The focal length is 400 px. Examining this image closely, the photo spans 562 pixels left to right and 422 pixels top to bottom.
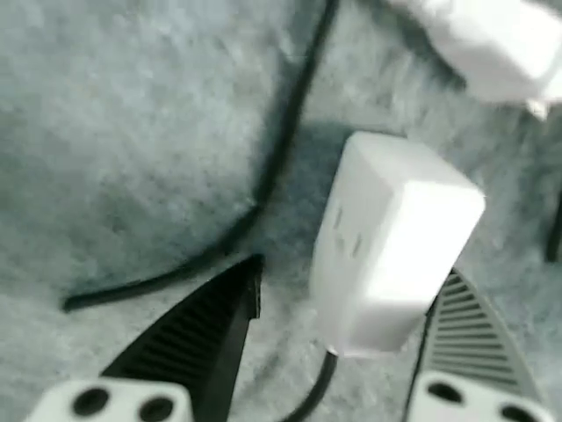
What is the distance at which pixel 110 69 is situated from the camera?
8.3 cm

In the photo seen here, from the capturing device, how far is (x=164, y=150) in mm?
93

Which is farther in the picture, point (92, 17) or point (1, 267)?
point (1, 267)

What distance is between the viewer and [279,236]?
0.353 feet

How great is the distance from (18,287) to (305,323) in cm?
8.5

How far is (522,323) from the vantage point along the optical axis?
0.423 feet

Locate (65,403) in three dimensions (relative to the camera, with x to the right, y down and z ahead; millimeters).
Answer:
(-38, 33, 69)

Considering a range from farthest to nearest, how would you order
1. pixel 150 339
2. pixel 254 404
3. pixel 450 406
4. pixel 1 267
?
pixel 254 404
pixel 1 267
pixel 150 339
pixel 450 406

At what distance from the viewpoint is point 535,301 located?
4.86 inches

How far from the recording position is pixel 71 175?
9.6 cm

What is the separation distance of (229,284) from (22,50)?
7.1 centimetres

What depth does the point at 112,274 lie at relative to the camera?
0.370 feet

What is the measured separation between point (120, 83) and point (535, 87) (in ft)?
0.287

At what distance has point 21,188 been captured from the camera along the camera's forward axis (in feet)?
0.319

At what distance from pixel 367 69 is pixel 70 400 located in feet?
0.280

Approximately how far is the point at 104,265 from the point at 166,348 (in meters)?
0.036

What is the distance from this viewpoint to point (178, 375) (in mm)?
83

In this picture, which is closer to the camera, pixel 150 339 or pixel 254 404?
pixel 150 339

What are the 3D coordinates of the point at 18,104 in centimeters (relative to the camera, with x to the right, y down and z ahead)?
(-5.7, -2.3, 8.6)

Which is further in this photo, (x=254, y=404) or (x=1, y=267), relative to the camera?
(x=254, y=404)

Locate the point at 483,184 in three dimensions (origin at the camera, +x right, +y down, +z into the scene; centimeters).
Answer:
(5.1, -0.7, 10.0)

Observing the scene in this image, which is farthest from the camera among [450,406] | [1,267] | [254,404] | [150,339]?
[254,404]
